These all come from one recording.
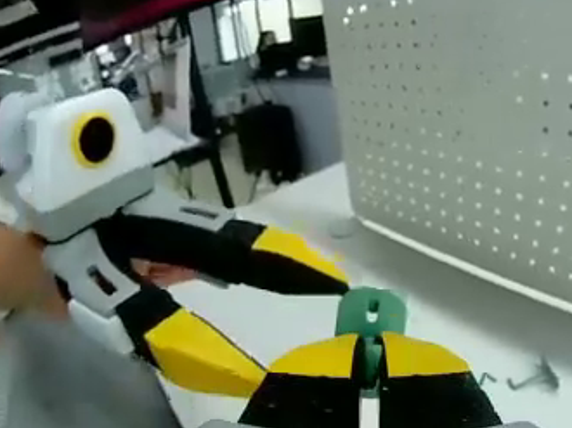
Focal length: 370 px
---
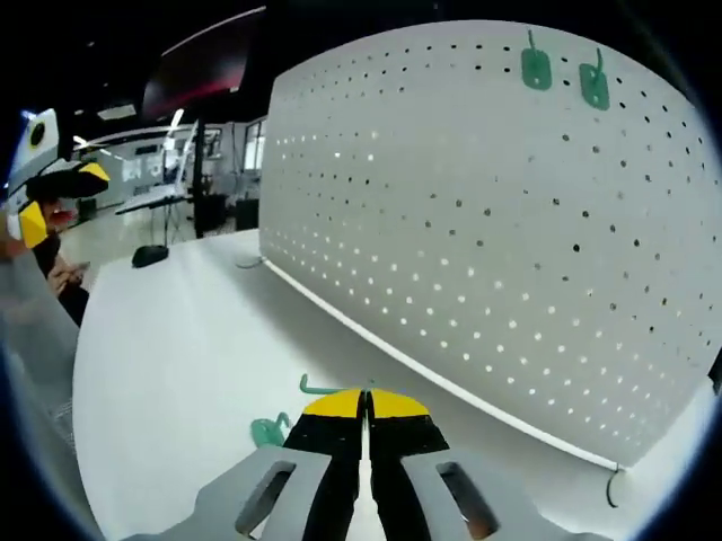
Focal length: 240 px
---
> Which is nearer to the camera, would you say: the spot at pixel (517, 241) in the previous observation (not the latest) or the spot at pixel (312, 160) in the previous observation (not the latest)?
The spot at pixel (517, 241) in the previous observation (not the latest) is nearer.
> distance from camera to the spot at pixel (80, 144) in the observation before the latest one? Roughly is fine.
I'd say 16 centimeters.
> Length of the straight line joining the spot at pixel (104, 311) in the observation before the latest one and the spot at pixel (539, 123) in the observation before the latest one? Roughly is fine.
About 36 centimeters, straight-line.
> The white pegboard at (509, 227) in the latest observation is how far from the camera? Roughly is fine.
It's about 16 centimeters away.
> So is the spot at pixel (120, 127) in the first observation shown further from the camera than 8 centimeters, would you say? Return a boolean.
true
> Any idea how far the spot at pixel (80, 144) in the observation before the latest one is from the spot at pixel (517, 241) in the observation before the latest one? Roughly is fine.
approx 41 centimeters
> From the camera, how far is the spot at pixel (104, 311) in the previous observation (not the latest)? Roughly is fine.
The spot at pixel (104, 311) in the previous observation (not the latest) sits about 13 centimeters away.
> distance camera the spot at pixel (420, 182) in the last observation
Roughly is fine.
It's 20 centimeters away.
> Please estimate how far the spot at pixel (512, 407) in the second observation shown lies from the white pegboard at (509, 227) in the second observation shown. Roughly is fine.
About 17 centimeters.
